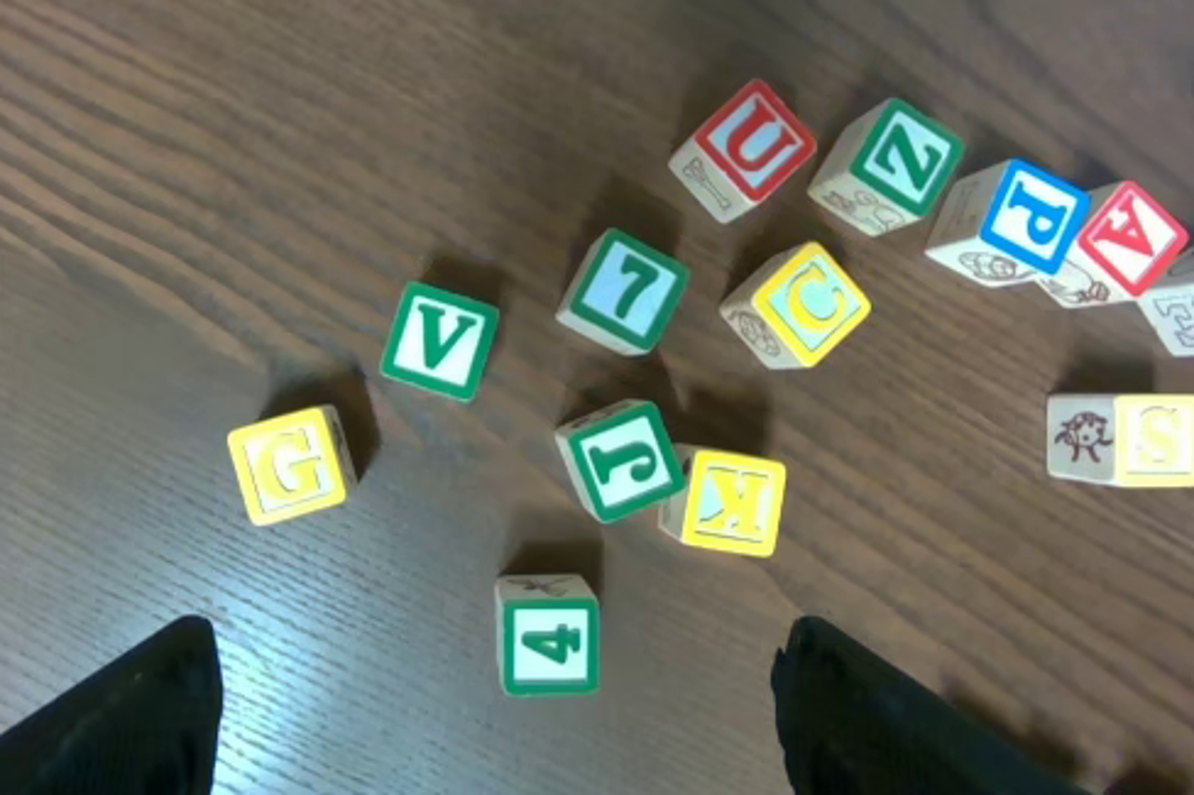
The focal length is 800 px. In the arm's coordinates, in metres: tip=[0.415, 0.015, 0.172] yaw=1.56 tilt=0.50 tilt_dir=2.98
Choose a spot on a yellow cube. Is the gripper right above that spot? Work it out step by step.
Yellow cube: at (287, 451)
Going straight down, the gripper lands at: (445, 497)
Error right in the image ≈ -0.049 m
Error up in the image ≈ 0.017 m
Image right, in the arm's axes = (cos(yaw), sin(yaw)) = (cos(1.56), sin(1.56)) = (0.011, 1.000)
Image up, in the arm's axes = (-sin(yaw), cos(yaw)) = (-1.000, 0.011)
Move = error right * image right + error up * image up = -0.049 * (0.011, 1.000) + 0.017 * (-1.000, 0.011) = (-0.018, -0.049) m
Target = tip + move = (0.415, 0.015) + (-0.018, -0.049) = (0.397, -0.034) m
Distance to move = sqrt((-0.018)^2 + (-0.049)^2) = 0.052 m
Lined up (within 0.02 m)? 0.052 >= 0.02, so no
